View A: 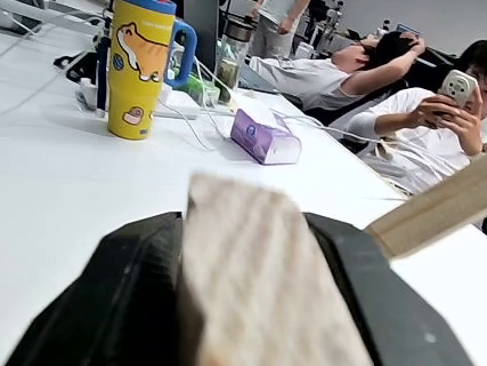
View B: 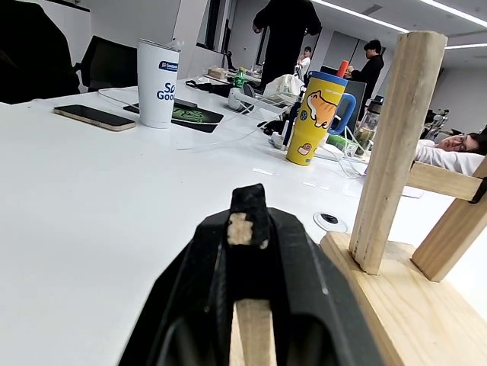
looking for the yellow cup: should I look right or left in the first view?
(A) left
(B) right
A
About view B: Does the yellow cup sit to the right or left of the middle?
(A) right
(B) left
A
